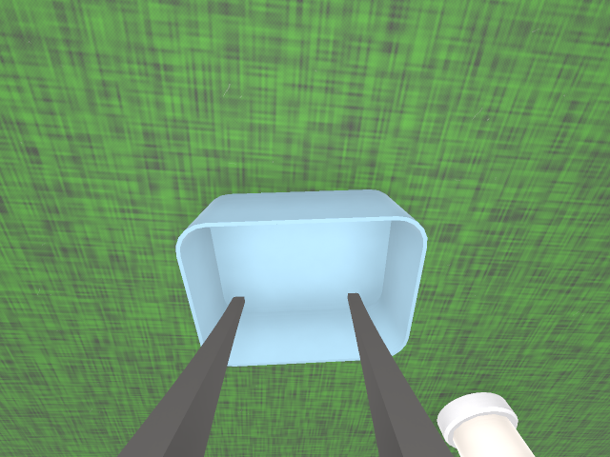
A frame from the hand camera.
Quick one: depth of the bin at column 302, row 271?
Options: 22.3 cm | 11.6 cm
22.3 cm

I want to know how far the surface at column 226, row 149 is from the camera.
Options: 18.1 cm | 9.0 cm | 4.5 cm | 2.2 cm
18.1 cm

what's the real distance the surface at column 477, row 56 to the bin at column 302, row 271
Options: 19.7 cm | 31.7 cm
19.7 cm

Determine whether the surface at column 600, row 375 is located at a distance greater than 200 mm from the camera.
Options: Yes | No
Yes

